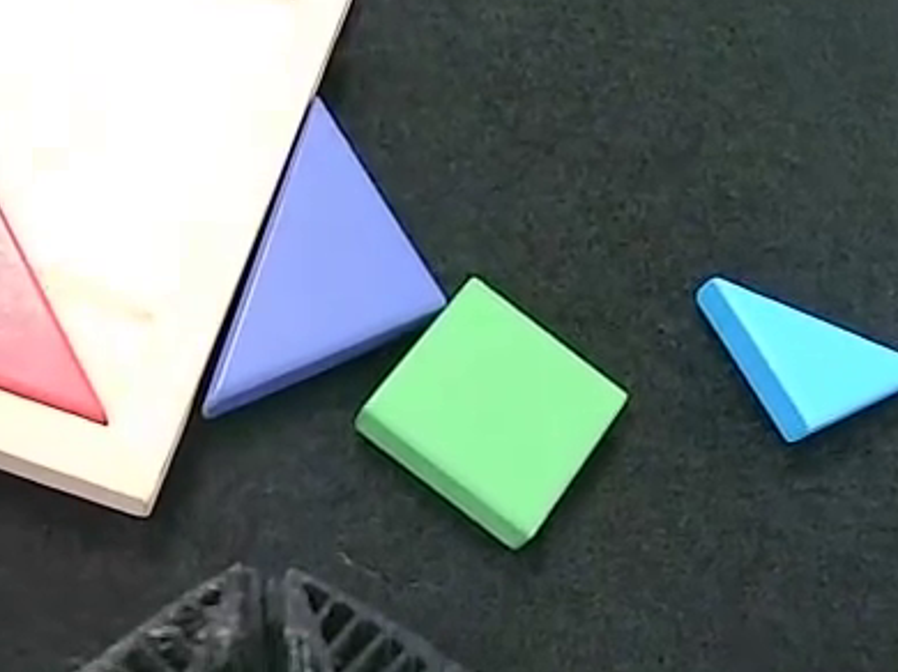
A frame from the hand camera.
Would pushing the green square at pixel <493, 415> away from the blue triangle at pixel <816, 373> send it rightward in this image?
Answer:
No.
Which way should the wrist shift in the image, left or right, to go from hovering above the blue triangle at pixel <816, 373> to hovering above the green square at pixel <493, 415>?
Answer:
Left.
